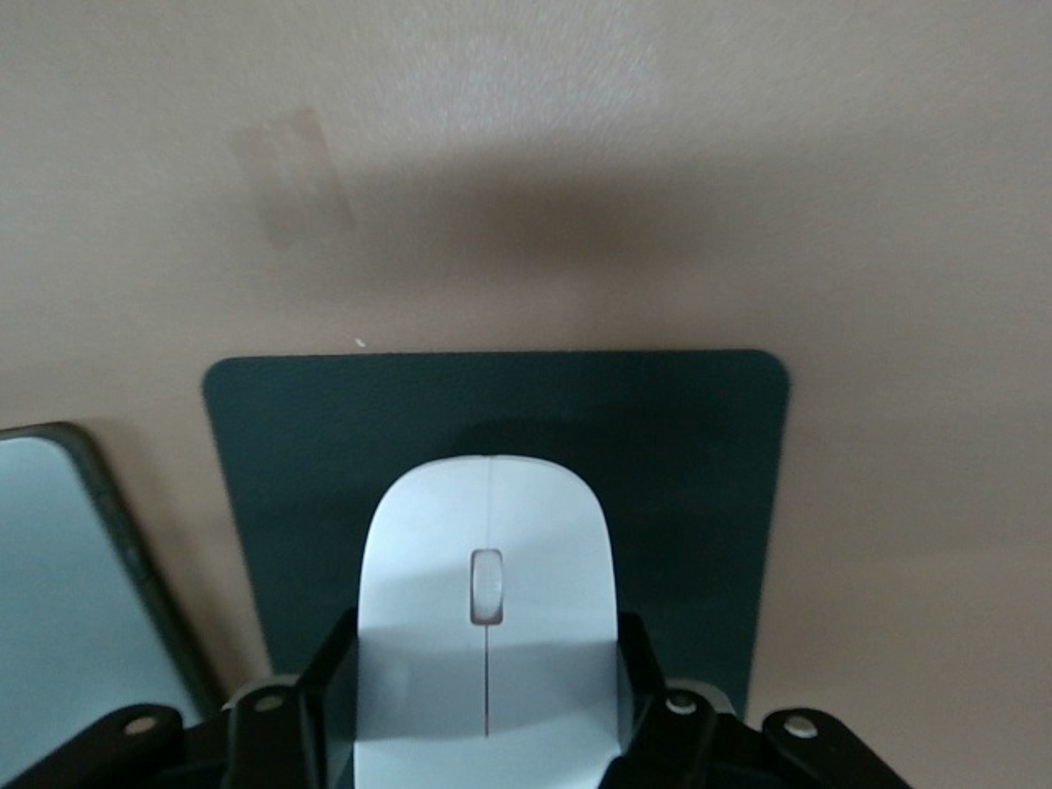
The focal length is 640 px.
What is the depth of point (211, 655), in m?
0.214
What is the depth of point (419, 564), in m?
0.144
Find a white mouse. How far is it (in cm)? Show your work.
Location: (489, 594)
Edge pixels: (359, 622), (615, 622)
Size in pixels = 615 - 359 = 256 px
Actual size ≈ 5.7 cm
Depth = focal length * actual size / size in pixels = 640 * 5.7 / 256 = 14.2 cm
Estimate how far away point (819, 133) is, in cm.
14.6
